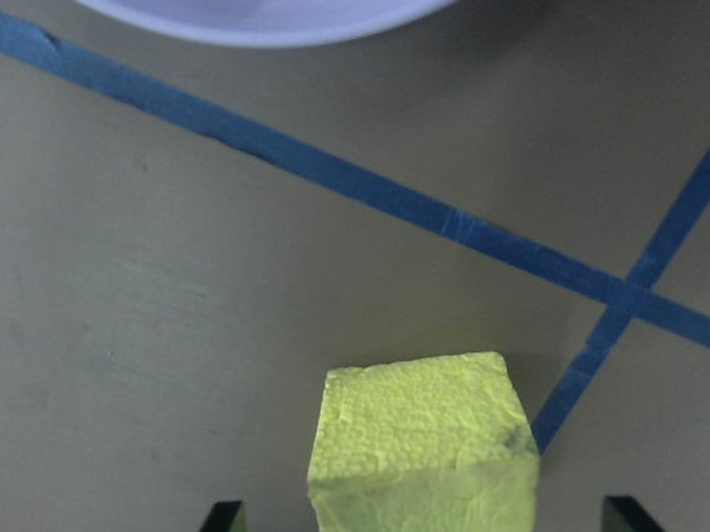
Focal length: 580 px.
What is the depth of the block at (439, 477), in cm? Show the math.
Actual size: about 5.8 cm
Opposite edges: (309, 477), (538, 477)
Apparent size = 538 - 309 = 229 px
Depth = focal length * actual size / apparent size = 580 * 5.8 / 229 = 14.7 cm
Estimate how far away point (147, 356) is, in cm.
19.8
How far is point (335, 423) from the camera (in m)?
0.168
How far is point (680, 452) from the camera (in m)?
0.214
